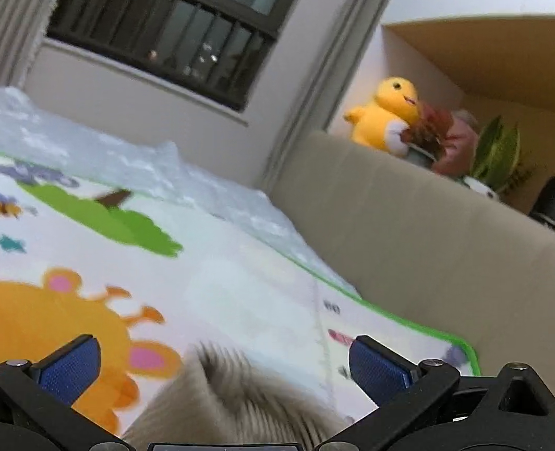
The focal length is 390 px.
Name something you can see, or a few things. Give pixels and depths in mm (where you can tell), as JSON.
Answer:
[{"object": "yellow plush toy", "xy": [384, 114], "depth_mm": 1307}, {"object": "shirt", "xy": [238, 395]}]

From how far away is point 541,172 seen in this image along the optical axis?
1.119m

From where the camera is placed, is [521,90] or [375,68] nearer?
[521,90]

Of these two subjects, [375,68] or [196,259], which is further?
[375,68]

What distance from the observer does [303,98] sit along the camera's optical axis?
2.113 meters

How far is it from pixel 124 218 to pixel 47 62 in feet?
5.683

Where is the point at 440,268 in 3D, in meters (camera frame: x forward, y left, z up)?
(0.698, -0.315, -0.078)

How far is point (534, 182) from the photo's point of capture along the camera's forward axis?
3.725 ft

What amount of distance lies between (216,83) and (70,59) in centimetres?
85.1

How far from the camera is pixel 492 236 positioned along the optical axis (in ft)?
2.044

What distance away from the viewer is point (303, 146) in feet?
4.744

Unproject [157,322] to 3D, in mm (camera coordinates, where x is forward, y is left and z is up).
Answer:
(359, 116, -95)

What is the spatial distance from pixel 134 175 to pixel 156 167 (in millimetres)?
164

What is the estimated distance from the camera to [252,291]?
1.803 ft

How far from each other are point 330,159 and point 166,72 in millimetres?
1277

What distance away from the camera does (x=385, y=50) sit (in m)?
1.423

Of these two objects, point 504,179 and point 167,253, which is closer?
point 167,253

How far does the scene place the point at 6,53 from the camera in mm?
1511
